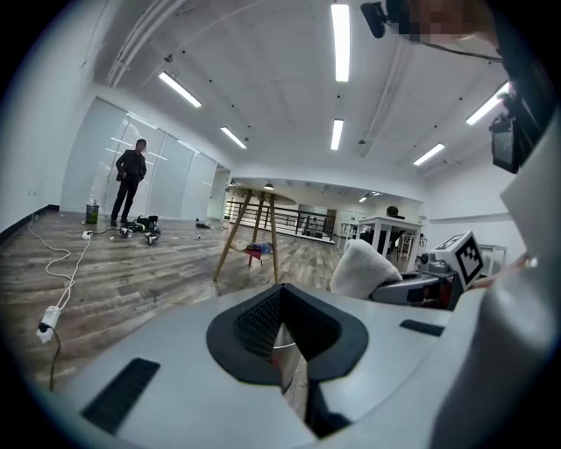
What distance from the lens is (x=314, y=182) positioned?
190.32 inches

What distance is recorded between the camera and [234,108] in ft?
10.80

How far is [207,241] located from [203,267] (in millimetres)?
999

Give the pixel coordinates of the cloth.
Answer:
[364, 269]

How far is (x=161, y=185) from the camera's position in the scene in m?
2.89

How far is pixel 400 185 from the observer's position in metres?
3.86

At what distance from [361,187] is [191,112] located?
20.548 ft

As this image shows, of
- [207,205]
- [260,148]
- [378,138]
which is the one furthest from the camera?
[260,148]

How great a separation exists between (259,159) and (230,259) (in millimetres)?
5074

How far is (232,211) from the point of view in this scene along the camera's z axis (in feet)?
18.20

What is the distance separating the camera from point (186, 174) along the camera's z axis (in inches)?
141.34

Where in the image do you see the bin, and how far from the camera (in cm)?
[283,341], 48.2 cm

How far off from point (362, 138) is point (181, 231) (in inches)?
219.97

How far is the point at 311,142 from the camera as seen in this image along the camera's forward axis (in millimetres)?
4496

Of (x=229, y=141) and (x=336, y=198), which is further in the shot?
(x=336, y=198)

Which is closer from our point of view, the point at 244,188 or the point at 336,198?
the point at 244,188

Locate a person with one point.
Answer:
(129, 181)

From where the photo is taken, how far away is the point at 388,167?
398.3cm

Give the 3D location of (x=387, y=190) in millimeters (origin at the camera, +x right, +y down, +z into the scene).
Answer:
(3896, -1158, 4012)

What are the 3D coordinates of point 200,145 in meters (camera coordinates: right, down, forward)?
(-2.758, -2.656, 3.756)
